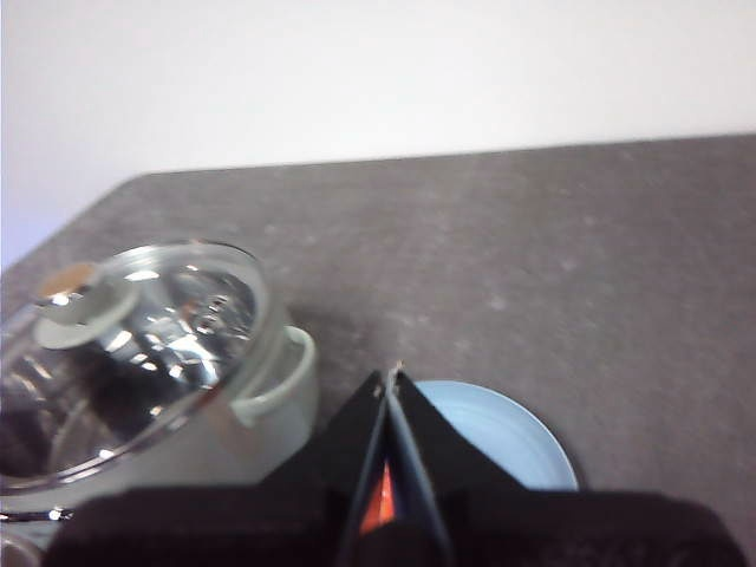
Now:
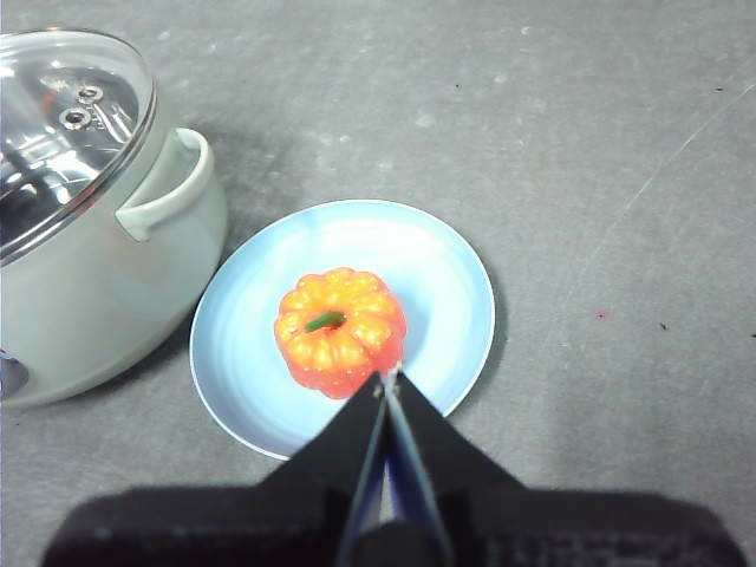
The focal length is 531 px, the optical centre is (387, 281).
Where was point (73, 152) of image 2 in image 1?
[193, 338]
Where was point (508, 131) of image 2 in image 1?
[579, 314]
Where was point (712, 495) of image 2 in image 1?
out of view
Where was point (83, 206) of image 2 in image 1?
[206, 401]
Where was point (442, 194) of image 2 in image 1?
[519, 375]
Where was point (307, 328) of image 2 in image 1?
hidden
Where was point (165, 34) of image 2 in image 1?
[272, 229]
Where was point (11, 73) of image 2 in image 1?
[155, 276]
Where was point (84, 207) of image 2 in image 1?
[207, 402]
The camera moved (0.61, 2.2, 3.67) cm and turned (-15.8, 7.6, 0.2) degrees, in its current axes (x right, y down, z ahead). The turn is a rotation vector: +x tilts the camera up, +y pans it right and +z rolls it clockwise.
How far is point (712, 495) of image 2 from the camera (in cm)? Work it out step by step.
Same point in image 1: out of view, so can't triangulate
Depth ≈ 28.0 cm
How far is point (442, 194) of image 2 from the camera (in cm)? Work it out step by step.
Same point in image 1: (519, 375)
Lens distortion: small
With the camera's turn undone = (519, 375) rotated by (15.8, -7.6, -0.2) degrees = (445, 226)
Parallax in y = 226 - 194 = 32 px
Pixels from centre = 226 - 281 = -55 px
Depth = (focal length × move down - pixels from centre × move ahead) / parallax = (531 × 2.2 - (-55) × 3.67) / 32 = (1168.2 - (-201.85)) / 32 = 1370.05 / 32 = 42.8 cm
